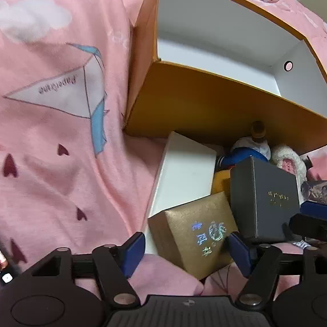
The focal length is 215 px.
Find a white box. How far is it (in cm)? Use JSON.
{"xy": [188, 169], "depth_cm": 22.4}
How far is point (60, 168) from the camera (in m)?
0.133
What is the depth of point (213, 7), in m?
0.247
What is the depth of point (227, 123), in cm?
22.0
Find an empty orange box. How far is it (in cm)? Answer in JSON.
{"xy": [215, 109], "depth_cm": 19.4}
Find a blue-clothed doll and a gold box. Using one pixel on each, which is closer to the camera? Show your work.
Blue-clothed doll: pixel (248, 149), depth ≈ 24.0 cm
Gold box: pixel (195, 232), depth ≈ 15.5 cm
Compare the depths: 15.5 < 24.0
Answer: gold box
